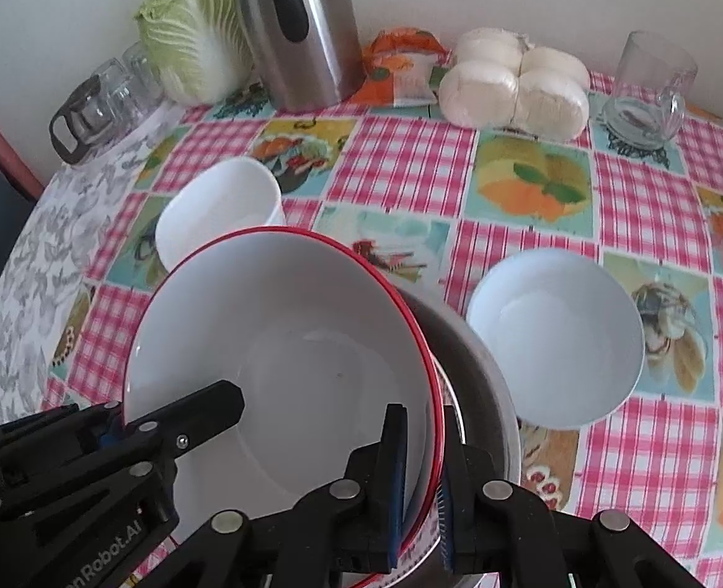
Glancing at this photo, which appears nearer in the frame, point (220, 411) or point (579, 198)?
point (220, 411)

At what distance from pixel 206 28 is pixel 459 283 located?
0.422 metres

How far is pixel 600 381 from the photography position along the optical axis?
0.196 metres

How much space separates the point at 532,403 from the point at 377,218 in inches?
7.78

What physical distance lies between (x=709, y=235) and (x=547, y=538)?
1.208ft

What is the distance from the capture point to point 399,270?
298 millimetres

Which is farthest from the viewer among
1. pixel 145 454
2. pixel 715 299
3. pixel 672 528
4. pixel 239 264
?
pixel 715 299

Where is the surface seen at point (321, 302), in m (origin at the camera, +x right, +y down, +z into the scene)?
(-0.015, 0.003, 0.143)

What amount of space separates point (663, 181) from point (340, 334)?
1.194ft

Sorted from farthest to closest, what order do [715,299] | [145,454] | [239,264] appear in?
[715,299] → [239,264] → [145,454]

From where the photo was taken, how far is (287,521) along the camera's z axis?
68mm

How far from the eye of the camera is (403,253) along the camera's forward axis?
0.304 meters

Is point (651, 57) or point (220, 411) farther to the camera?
point (651, 57)

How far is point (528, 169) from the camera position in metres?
0.314

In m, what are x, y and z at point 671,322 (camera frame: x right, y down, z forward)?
(0.247, 0.020, 0.230)

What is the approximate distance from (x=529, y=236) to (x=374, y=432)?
0.729ft

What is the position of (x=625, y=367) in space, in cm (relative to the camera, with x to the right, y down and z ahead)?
(15.8, 4.3, 18.7)

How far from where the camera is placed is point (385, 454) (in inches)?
3.56

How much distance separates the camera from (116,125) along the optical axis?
1.592 feet

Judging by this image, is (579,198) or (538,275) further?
(579,198)

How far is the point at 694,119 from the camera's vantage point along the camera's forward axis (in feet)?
1.024

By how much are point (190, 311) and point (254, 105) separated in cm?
41.6

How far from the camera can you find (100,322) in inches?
13.54
